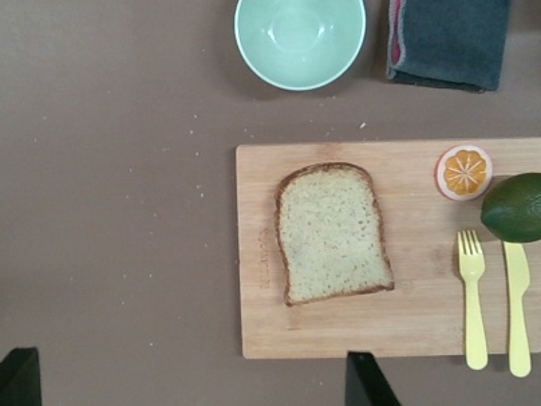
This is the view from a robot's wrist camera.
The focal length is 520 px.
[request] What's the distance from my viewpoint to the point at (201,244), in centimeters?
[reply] Close to 56.8 cm.
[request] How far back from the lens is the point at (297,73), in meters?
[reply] It's 0.505 m away.
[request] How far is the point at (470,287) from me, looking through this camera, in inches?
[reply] Roughly 22.4 in.
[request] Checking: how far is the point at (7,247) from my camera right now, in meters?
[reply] I'd say 0.562 m.
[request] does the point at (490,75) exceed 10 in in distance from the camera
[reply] yes
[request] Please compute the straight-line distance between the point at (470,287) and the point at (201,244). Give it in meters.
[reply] I get 0.290 m.
